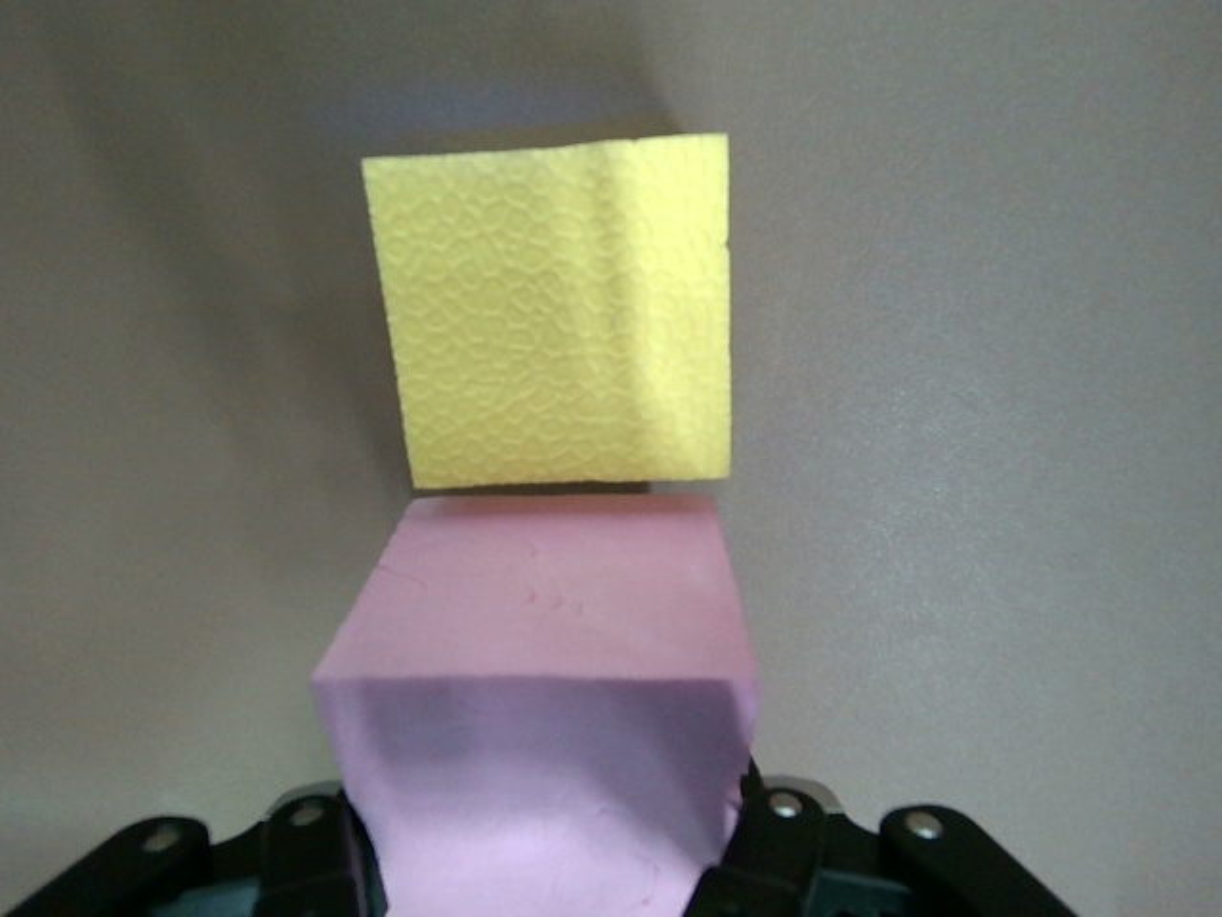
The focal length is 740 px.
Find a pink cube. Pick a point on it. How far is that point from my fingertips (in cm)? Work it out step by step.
Where the fingertips would meet: at (566, 730), depth ≈ 16.4 cm
Pink cube: at (537, 673), depth ≈ 11.4 cm
Forward = object depth − fingertip depth = 11.4 − 16.4 = -5.0 cm
Right of the fingertips ≈ -0.1 cm
Down from the fingertips ≈ -2.7 cm
Distance = √(forward² + right² + down²) = √((-5.0)² + (-0.1)² + (-2.7)²) = 5.7 cm
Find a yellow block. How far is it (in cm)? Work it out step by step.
Pixel: (558, 277)
Opposite edges: (389, 317), (729, 306)
Size in pixels = √((729 − 389)² + (317 − 306)²) = 340 px
True size ≈ 6.0 cm
Depth = focal length × true size / size in pixels = 740 × 6.0 / 340 = 13.1 cm
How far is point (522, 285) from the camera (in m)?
0.13
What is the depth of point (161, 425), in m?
0.21
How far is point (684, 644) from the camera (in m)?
0.12
